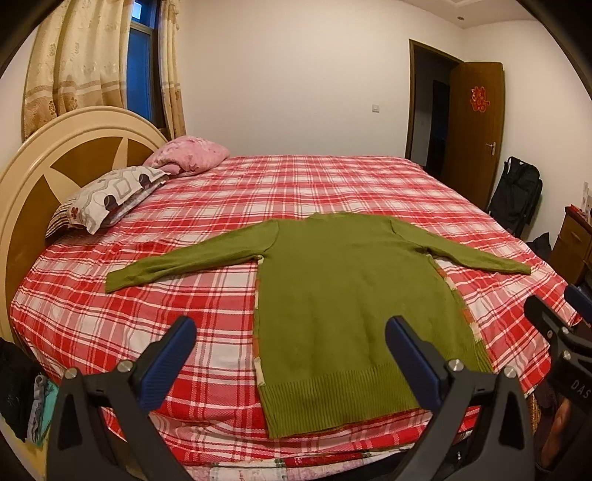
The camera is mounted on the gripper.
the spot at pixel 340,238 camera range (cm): 55.9
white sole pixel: No white sole in this image
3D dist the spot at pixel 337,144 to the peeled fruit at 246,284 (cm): Not in this picture
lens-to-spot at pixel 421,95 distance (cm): 292.0
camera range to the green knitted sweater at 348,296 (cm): 39.2
